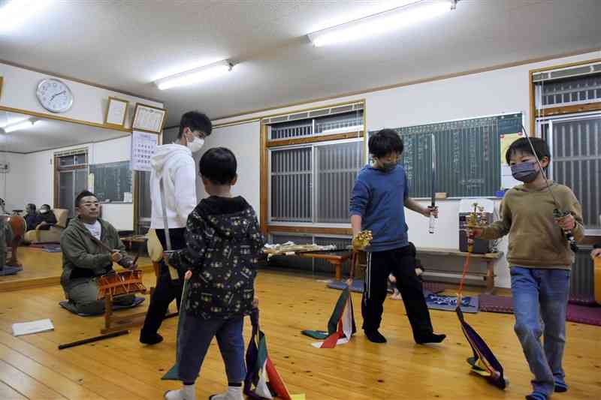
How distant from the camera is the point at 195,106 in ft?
20.3

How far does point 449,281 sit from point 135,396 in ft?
12.7

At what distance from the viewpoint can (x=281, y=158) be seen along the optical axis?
620 centimetres

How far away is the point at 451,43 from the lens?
3773 millimetres

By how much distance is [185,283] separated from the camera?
64.9 inches

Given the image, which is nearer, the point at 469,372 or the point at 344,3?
the point at 469,372

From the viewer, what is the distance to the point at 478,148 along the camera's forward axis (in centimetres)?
445

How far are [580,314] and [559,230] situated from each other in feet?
6.93

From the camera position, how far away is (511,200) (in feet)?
6.16

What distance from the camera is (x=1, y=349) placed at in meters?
2.42

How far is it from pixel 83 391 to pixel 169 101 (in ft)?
15.7

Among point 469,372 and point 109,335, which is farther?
point 109,335

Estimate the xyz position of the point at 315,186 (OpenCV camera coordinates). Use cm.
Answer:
(23, -20, 580)

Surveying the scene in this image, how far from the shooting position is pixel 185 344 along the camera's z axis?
156 cm

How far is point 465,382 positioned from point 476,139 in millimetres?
3217

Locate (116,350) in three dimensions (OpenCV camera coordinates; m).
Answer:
(-1.16, 0.95, 2.42)

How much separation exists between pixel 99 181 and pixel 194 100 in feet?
5.88

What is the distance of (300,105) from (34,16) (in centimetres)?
346

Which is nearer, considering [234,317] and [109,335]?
[234,317]

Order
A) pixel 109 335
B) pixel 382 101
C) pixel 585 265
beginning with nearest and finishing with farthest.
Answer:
pixel 109 335
pixel 585 265
pixel 382 101

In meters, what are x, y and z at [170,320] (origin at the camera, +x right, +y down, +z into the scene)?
(-1.04, 0.97, 3.07)

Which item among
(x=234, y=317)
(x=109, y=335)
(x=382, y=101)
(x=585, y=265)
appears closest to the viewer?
(x=234, y=317)

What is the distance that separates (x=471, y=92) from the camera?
14.8 ft
